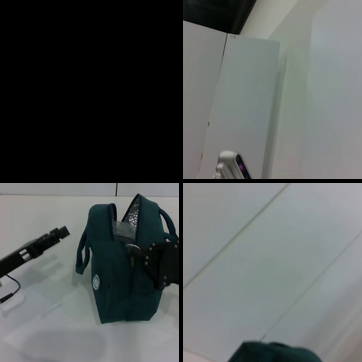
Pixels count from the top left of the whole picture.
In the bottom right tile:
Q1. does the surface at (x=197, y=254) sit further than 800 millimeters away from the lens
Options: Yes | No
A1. No

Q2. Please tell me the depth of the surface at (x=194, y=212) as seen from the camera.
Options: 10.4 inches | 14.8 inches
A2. 14.8 inches

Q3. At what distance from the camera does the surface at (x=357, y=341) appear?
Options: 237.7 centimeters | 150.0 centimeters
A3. 150.0 centimeters

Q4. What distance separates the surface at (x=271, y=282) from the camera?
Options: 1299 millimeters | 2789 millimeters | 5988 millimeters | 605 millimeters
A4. 605 millimeters

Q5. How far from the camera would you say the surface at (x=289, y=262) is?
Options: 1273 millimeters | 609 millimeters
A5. 609 millimeters

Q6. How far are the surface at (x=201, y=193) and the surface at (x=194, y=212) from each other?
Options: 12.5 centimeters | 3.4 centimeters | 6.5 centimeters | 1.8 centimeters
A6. 3.4 centimeters

